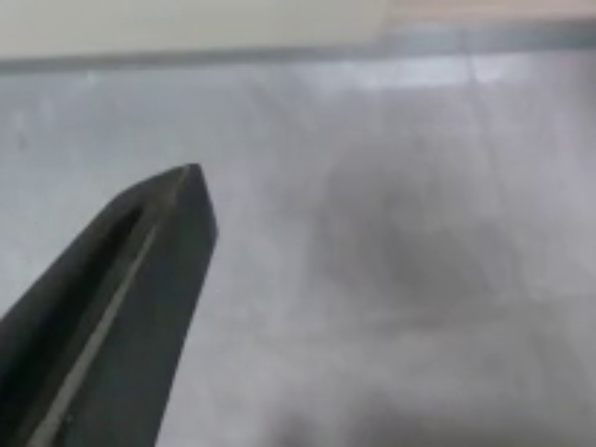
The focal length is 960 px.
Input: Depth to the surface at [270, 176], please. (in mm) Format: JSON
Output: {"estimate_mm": 856}
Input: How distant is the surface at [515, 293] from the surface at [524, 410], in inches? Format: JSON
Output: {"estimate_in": 4.2}
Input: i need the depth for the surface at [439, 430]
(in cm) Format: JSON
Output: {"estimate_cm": 78.3}
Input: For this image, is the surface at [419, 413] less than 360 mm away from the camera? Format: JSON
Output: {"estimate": false}
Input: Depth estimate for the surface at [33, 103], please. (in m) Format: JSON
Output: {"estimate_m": 0.849}
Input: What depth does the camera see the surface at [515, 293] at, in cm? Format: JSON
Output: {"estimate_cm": 84.2}
